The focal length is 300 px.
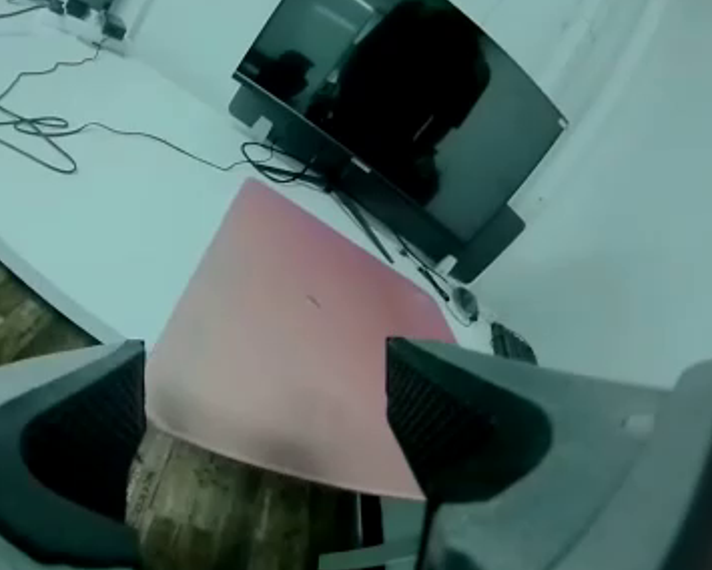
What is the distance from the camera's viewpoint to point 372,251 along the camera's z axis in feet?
1.973

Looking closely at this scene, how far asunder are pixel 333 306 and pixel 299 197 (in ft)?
0.869

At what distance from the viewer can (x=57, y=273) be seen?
139 millimetres

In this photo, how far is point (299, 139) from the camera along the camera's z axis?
616mm

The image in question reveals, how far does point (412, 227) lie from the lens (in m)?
0.786

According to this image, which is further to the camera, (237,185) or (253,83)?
(253,83)

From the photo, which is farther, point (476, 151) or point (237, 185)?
point (476, 151)

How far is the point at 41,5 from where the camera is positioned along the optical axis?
253 mm

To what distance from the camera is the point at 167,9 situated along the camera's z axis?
0.454 m

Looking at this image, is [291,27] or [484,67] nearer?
[291,27]

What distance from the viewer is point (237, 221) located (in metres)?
0.333

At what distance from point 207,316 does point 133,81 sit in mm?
515

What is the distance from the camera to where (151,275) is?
0.200 meters

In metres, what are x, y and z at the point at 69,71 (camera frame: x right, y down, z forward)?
(-0.422, -0.297, 0.243)

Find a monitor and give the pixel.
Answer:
(416, 107)

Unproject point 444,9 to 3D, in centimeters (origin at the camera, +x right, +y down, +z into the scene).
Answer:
(19.6, -48.3, 41.7)

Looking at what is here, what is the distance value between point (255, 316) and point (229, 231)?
11.1 centimetres

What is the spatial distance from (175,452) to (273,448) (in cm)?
6.2
